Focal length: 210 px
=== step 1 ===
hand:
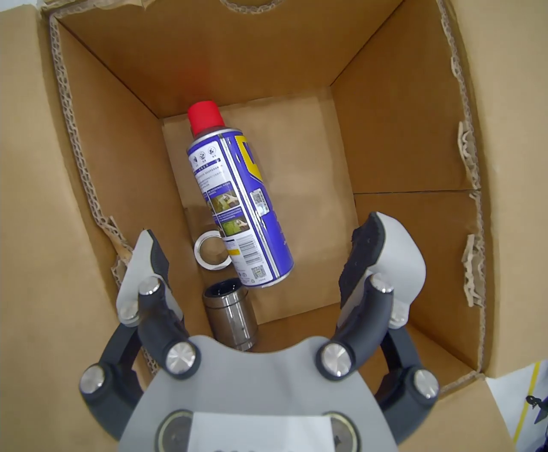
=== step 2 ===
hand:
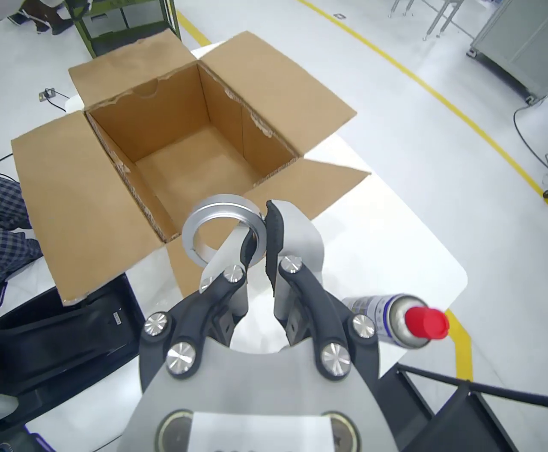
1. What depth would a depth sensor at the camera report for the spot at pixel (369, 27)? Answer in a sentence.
It's 210.0 cm away.
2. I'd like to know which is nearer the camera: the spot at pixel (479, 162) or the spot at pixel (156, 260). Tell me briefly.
The spot at pixel (156, 260), it seems.
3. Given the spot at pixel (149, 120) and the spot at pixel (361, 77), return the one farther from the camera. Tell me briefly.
Looks like the spot at pixel (361, 77).
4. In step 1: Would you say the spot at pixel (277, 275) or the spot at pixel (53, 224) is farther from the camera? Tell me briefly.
Looks like the spot at pixel (277, 275).
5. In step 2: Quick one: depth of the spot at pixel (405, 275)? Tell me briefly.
About 40.9 cm.
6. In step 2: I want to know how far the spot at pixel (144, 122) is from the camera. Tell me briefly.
Roughly 42.4 cm from the viewpoint.
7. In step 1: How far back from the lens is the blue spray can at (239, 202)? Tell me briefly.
Around 19.4 cm.
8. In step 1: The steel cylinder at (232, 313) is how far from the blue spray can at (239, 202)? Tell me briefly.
Close to 11.9 cm.
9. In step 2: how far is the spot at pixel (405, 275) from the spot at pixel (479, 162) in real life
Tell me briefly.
Close to 176.3 cm.
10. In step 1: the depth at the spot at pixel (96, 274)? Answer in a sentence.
The spot at pixel (96, 274) sits about 9.8 cm away.
